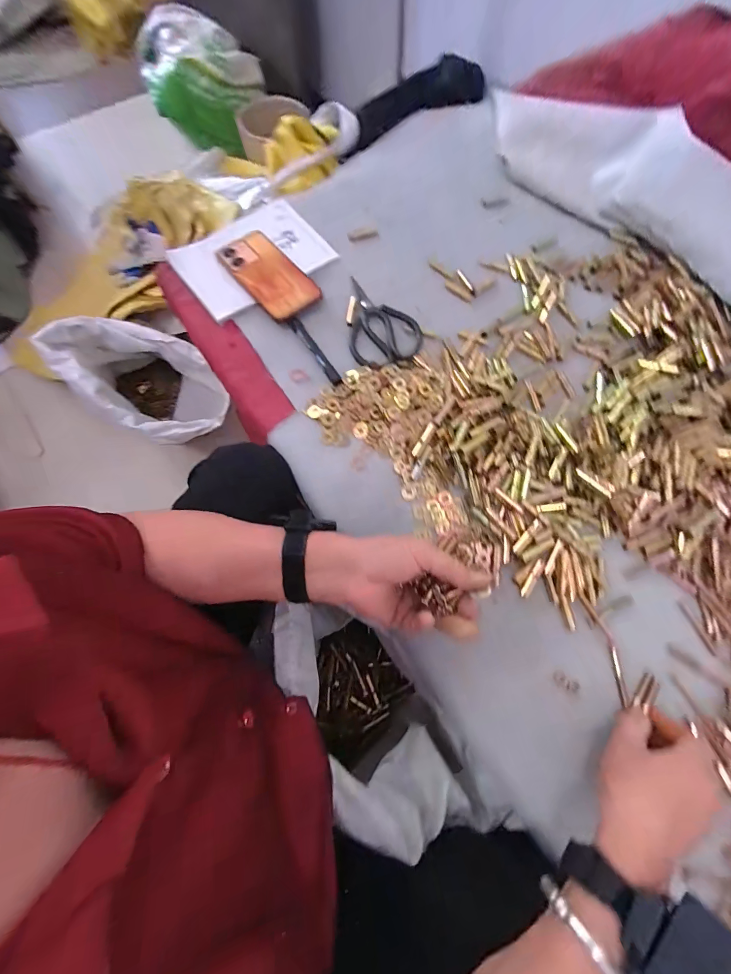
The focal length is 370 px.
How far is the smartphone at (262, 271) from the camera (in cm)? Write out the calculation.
Edge pixels: (233, 241), (304, 311)
Actual span across the view ≈ 13.5 cm
Span in pixels = √((304 − 233)² + (311 − 241)²) = 100 px
Distance = focal length × actual span ÷ span in pixels = 370 × 13.5 ÷ 100 = 50.0 cm
